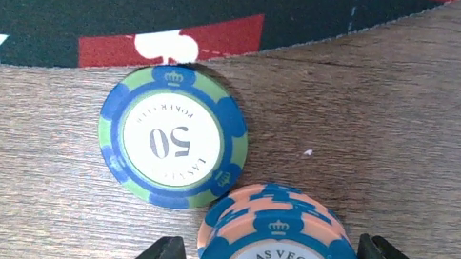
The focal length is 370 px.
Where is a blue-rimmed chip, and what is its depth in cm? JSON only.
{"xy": [172, 133], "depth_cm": 9.6}
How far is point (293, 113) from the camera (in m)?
0.10
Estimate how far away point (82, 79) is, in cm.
9.7
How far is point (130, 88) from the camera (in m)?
0.09
